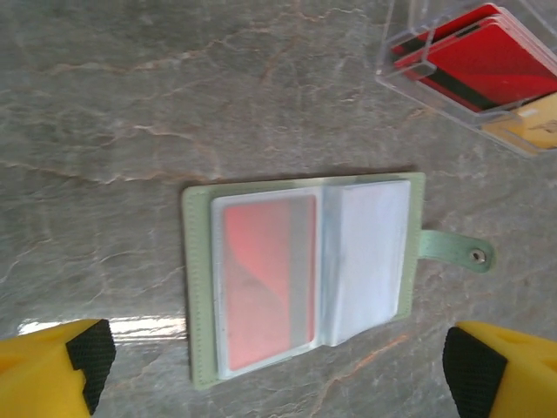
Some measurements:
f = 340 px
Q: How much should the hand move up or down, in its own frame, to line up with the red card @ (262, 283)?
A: down by 3.9cm
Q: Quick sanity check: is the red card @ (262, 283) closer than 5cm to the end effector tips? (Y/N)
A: N
